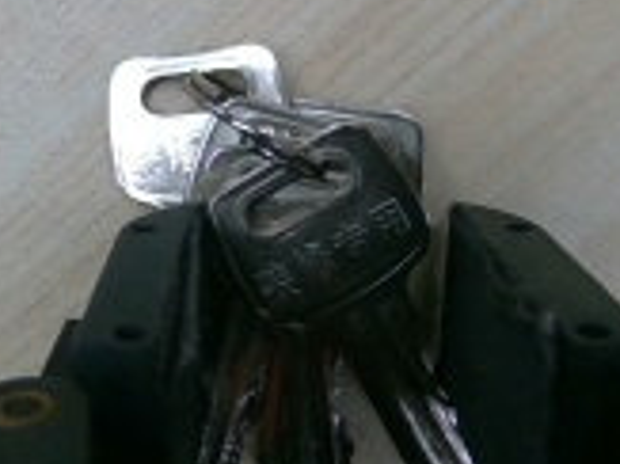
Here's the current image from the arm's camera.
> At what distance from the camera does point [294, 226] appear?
92 mm.
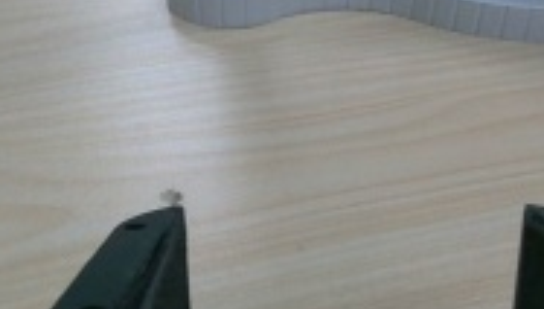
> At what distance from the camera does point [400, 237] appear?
180 mm.
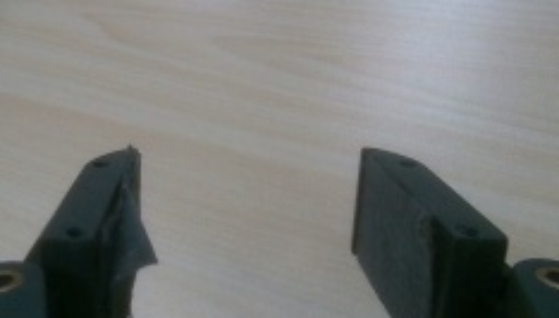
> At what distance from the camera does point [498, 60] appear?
220 mm.
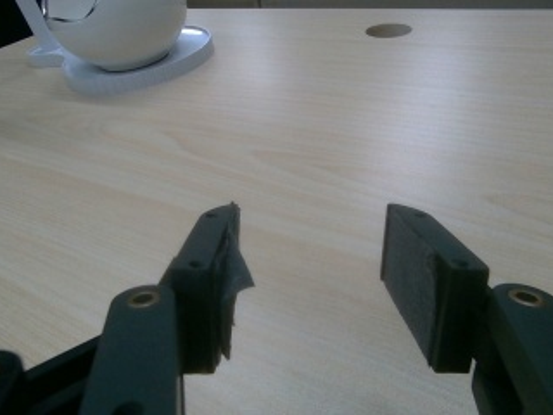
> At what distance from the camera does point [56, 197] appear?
256 mm.
